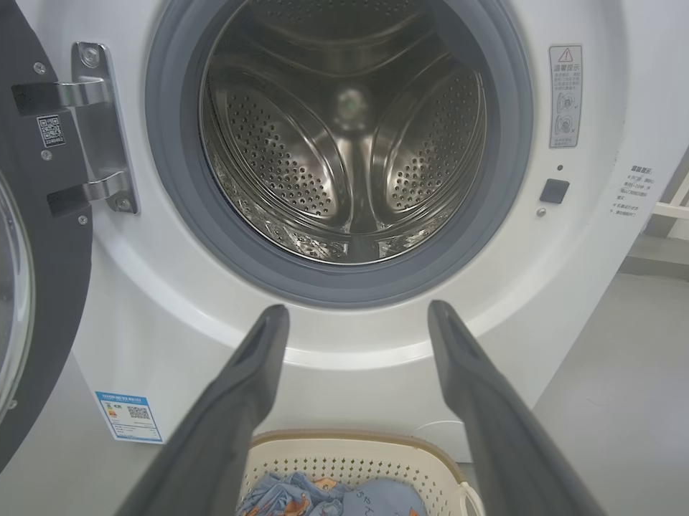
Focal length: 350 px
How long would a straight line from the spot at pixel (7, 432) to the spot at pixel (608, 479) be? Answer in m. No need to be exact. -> Close to 0.75m.
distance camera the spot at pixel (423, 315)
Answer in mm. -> Approximately 393mm.
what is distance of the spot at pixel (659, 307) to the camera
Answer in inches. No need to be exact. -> Somewhere near 39in.
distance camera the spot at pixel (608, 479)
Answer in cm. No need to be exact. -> The camera is 53cm from the spot at pixel (608, 479).
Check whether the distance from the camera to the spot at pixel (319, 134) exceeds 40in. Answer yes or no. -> no
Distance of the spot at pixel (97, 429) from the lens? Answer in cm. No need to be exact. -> The camera is 54cm from the spot at pixel (97, 429).
